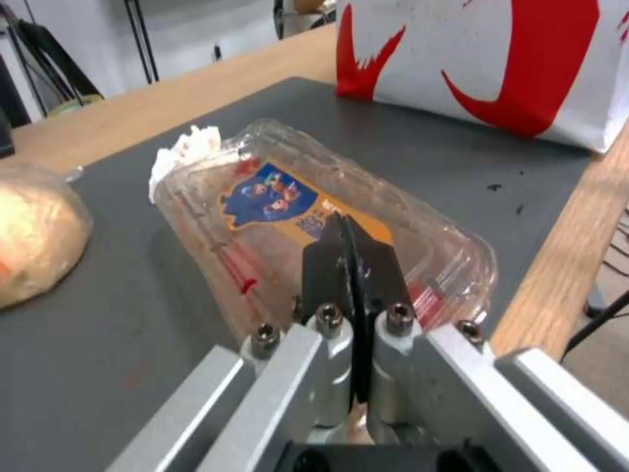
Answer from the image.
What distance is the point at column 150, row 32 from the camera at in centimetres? 248.3 centimeters
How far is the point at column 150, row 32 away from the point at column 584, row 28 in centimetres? 291.8 centimeters
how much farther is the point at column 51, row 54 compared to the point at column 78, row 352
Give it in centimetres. 150.1 centimeters
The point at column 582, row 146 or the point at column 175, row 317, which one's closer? the point at column 175, row 317
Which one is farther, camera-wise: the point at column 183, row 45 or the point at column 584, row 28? the point at column 183, row 45
